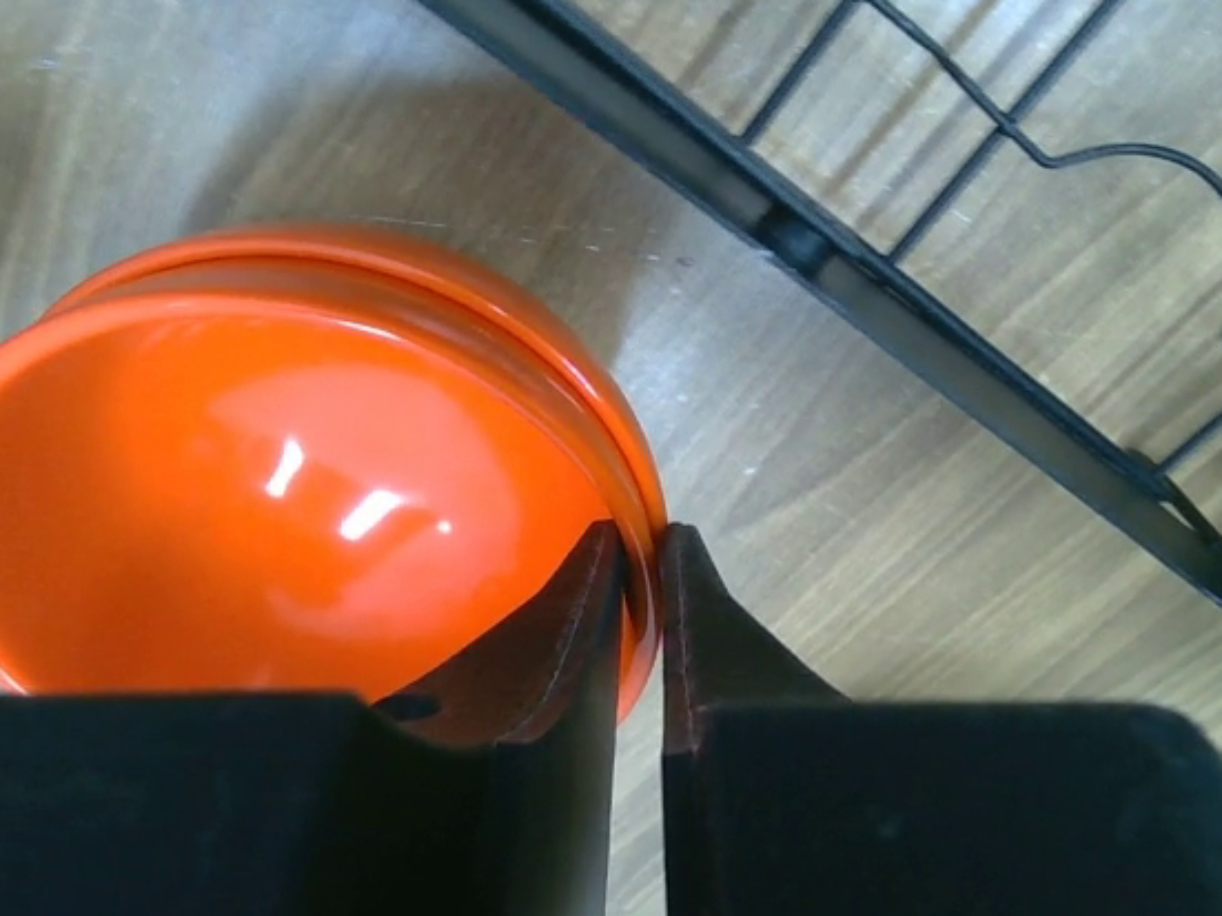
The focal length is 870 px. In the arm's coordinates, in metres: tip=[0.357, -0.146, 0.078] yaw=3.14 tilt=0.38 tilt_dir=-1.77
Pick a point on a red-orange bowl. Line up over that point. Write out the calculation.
Red-orange bowl: at (282, 458)
Going straight down, the gripper lands at: (633, 385)
Error right in the picture ≈ -0.067 m
Error up in the picture ≈ 0.005 m (measured parallel to the ground, though from here the point appears below the landing spot)
Picture right, in the arm's axes = (cos(yaw), sin(yaw)) = (cos(3.14), sin(3.14)) = (-1.000, 0.002)
Picture up, in the arm's axes = (-sin(yaw), cos(yaw)) = (-0.002, -1.000)
Move = error right * picture right + error up * picture up = -0.067 * (-1.000, 0.002) + 0.005 * (-0.002, -1.000) = (0.067, -0.005) m
Goal = tip + move = (0.357, -0.146) + (0.067, -0.005) = (0.424, -0.151) m
Distance to move = sqrt(0.067^2 + (-0.005)^2) = 0.067 m
Lined up already (within 0.02 m)? 0.067 >= 0.02, so no
